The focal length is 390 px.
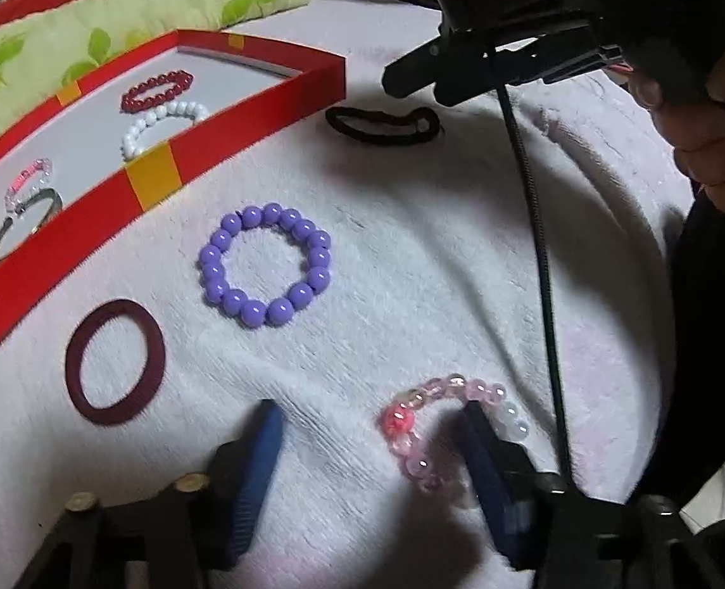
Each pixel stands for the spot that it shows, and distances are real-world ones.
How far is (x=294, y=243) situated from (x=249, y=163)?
68mm

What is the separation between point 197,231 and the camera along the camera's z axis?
0.166 meters

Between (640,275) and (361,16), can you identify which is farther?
(361,16)

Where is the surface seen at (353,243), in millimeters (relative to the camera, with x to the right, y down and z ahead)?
(-4, -21, 160)

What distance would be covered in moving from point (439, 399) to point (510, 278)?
0.062m

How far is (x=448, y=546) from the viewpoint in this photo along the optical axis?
0.097 meters

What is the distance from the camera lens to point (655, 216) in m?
0.189

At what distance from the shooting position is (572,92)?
0.926ft

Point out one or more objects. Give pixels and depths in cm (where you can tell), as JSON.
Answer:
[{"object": "tie", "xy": [380, 125]}, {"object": "purple bead bracelet", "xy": [266, 268]}, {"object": "pale towel", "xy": [368, 230], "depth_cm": 16.4}, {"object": "red tray", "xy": [241, 141], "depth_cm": 19.8}, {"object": "black cable", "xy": [539, 255]}, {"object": "maroon ring", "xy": [114, 363]}]

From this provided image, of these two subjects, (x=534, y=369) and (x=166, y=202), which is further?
(x=166, y=202)

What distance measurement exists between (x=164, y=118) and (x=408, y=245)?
203 millimetres

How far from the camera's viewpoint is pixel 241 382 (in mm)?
125

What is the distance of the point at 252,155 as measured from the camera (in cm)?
19.9

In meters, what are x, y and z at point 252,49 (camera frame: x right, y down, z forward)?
(-0.092, -0.206, 0.269)

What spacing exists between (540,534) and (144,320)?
0.489 ft

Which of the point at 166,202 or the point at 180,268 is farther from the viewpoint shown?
the point at 166,202

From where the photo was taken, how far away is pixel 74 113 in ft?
0.881

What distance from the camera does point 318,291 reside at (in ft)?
0.472
